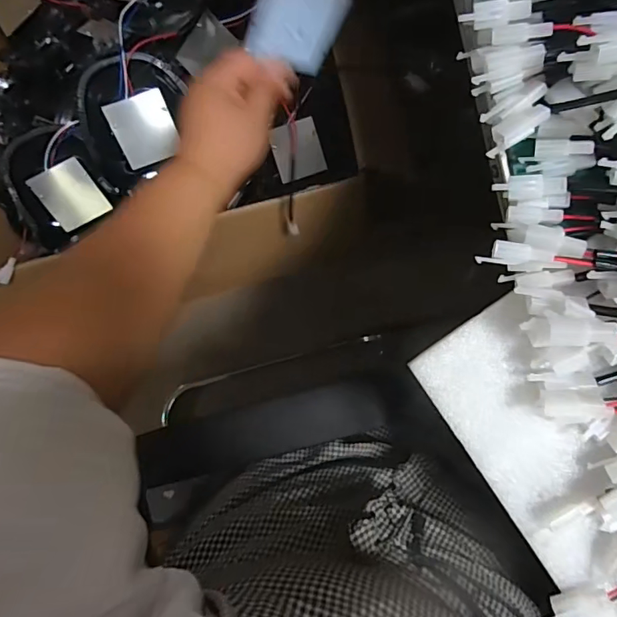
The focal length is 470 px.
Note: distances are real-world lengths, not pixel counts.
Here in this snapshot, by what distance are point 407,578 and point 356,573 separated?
3.4 cm

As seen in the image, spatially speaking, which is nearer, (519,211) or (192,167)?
(519,211)

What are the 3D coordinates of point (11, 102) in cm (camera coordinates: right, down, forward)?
(-46.1, -32.3, 74.9)

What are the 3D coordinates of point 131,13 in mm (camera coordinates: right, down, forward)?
(-190, -320, 501)

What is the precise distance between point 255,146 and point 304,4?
11.2cm

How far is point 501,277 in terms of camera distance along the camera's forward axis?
25.3 centimetres

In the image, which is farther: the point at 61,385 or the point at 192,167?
the point at 192,167

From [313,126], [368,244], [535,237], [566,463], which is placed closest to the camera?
[535,237]

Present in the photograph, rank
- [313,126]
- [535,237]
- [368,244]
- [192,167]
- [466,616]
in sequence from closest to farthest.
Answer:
[535,237], [466,616], [192,167], [313,126], [368,244]

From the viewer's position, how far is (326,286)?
3.510 ft

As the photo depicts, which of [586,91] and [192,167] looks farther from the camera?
[192,167]

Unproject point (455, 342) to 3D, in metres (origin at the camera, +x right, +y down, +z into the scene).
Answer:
(0.084, 0.019, 0.261)

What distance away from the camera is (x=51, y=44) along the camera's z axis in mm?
638

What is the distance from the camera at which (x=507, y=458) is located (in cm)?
26.2

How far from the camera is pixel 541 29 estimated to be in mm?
221

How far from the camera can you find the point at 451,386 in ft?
0.859

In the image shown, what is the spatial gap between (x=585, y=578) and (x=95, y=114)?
574mm

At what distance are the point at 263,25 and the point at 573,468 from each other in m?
0.364

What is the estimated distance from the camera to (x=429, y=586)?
29.0cm

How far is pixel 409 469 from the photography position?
0.401 metres

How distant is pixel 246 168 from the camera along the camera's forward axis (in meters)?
0.385

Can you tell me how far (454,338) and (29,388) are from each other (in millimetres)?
230
